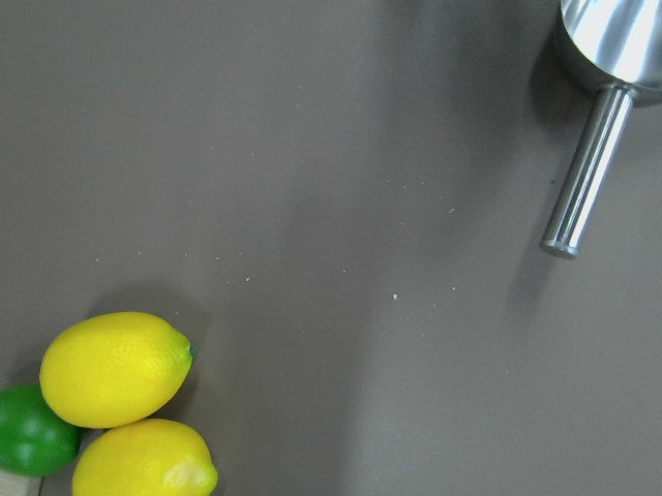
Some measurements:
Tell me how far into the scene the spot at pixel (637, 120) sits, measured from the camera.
0.293 m

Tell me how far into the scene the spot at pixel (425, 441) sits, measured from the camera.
0.306 m

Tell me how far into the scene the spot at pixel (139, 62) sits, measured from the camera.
0.333 m

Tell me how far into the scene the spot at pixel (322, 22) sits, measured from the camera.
0.318 m

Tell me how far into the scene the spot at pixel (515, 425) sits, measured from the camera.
0.300 m

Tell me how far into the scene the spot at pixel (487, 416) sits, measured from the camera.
0.302 m

